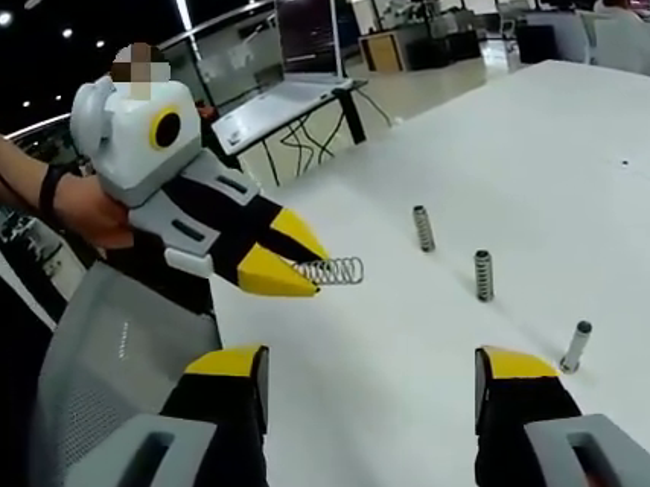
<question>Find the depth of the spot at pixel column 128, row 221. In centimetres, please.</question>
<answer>20.3 centimetres</answer>
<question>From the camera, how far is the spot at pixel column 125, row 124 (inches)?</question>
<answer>5.9 inches</answer>
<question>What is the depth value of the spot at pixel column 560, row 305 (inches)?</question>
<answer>9.0 inches</answer>
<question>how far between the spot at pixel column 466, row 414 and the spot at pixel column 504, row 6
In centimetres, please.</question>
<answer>591.5 centimetres</answer>
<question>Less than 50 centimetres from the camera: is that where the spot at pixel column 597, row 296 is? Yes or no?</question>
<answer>Yes</answer>
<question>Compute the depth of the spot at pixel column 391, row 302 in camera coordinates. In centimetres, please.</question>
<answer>31.9 centimetres</answer>
